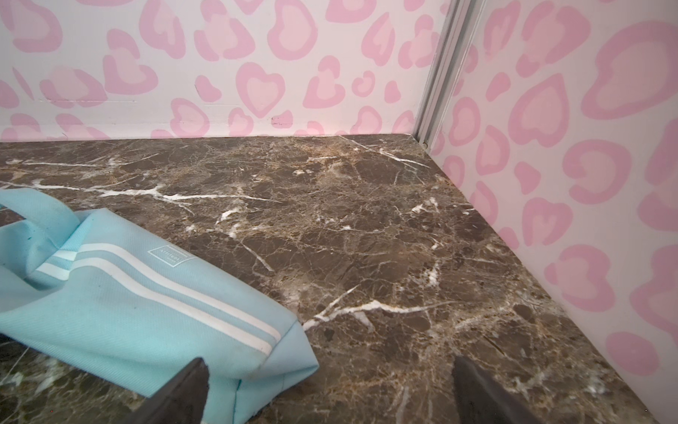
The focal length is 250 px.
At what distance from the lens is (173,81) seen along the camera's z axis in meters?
0.36

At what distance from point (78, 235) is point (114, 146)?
0.20 metres

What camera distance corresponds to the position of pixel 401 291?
0.741 feet

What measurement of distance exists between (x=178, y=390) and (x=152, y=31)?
0.41m

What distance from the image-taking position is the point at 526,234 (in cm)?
32.8

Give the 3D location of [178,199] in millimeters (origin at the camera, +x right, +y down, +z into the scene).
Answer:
(-181, -13, 276)

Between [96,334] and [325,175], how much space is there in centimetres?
25.9

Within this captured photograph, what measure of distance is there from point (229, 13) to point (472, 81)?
36.0 cm

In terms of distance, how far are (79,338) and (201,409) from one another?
0.12 metres

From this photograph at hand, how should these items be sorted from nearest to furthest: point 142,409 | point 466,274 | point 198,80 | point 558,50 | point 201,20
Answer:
point 142,409 < point 466,274 < point 558,50 < point 201,20 < point 198,80

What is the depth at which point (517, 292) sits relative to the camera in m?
0.24

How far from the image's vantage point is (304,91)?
40.7 cm

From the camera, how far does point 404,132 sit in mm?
497

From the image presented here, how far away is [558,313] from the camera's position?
0.747 ft

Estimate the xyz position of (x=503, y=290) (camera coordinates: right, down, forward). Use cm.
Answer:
(15.2, 6.8, 23.9)

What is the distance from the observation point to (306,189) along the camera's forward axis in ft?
1.03

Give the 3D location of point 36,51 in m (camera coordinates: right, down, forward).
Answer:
(-0.383, -0.190, 0.303)

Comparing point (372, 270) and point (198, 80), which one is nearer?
point (372, 270)

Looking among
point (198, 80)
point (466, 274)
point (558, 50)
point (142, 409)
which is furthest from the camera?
point (198, 80)

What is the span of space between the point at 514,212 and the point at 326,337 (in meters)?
0.30

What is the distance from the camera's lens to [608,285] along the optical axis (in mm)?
252

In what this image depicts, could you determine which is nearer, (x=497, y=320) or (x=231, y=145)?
(x=497, y=320)

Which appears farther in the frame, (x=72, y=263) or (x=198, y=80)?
(x=198, y=80)
